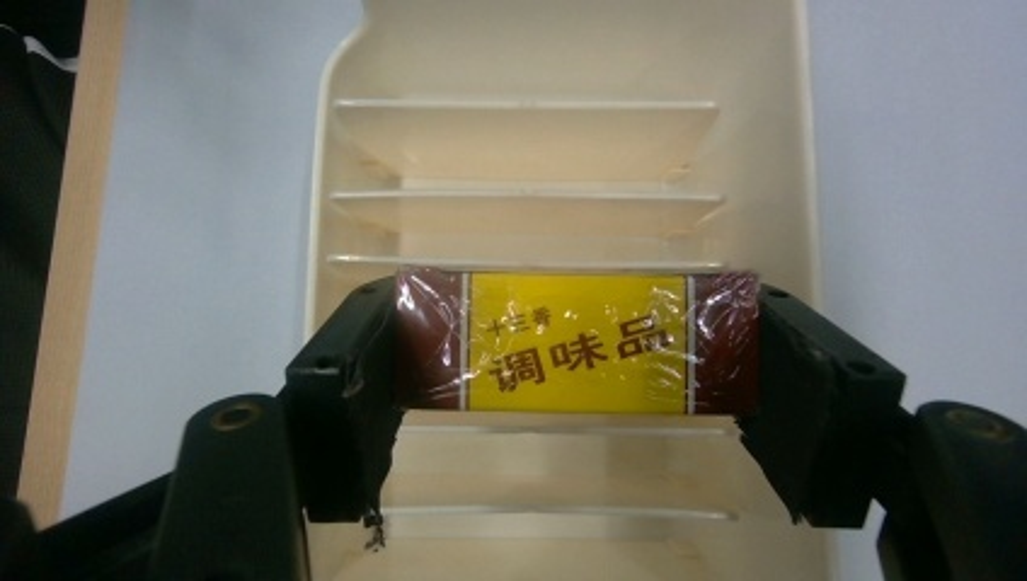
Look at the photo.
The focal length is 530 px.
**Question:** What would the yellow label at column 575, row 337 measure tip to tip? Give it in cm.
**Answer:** 3.0 cm.

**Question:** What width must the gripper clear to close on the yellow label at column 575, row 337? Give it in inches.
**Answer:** 0.7 in.

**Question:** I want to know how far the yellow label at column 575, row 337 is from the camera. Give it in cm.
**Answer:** 7.2 cm.

